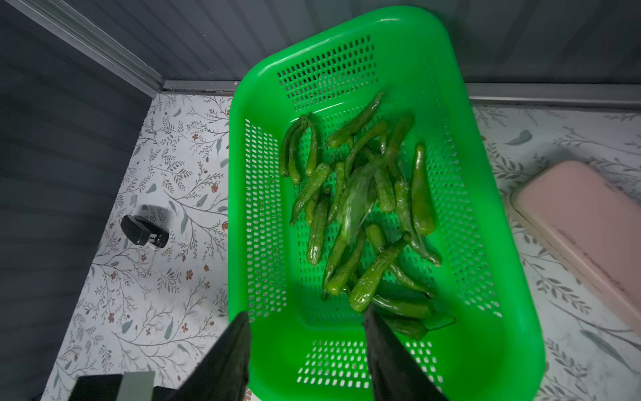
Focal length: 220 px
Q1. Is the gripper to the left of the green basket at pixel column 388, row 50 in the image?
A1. Yes.

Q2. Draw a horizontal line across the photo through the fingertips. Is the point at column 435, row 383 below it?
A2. Yes.

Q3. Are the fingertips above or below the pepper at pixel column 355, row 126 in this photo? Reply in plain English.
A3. In the photo, the fingertips are below the pepper at pixel column 355, row 126.

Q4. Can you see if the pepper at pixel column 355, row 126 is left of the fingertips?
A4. No.

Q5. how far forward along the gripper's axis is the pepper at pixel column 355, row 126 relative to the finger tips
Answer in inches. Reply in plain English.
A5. To be level with the pepper at pixel column 355, row 126, the gripper must still advance 10.4 inches.

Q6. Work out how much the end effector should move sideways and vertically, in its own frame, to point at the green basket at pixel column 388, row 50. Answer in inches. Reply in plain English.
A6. The sideways and vertical offset from the gripper's axis to the green basket at pixel column 388, row 50 is 3.7 inches right and 4.5 inches up.

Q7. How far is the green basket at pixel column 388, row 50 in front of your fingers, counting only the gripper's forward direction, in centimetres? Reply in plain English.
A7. The gripper's remaining advance to be level with the green basket at pixel column 388, row 50 is 26.3 centimetres.

